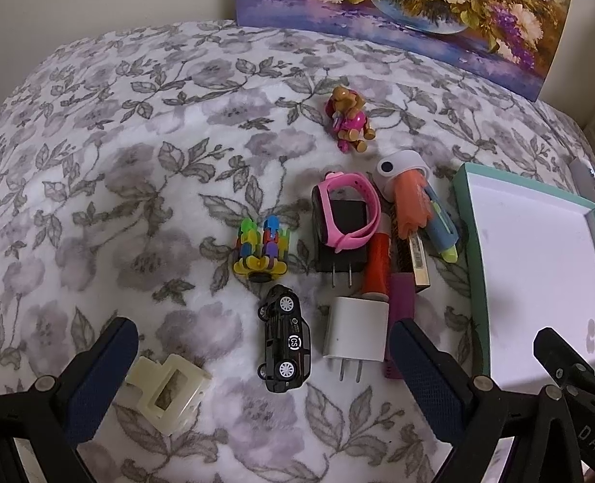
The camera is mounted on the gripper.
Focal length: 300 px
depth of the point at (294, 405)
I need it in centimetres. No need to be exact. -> ~19 centimetres
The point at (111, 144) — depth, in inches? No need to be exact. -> ~11 inches
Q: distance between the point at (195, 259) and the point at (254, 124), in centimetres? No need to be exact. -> ~16 centimetres
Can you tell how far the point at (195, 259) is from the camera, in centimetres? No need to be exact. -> ~23 centimetres
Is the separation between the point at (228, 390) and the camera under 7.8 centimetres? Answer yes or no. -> no
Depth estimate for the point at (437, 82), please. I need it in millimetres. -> ~369 millimetres
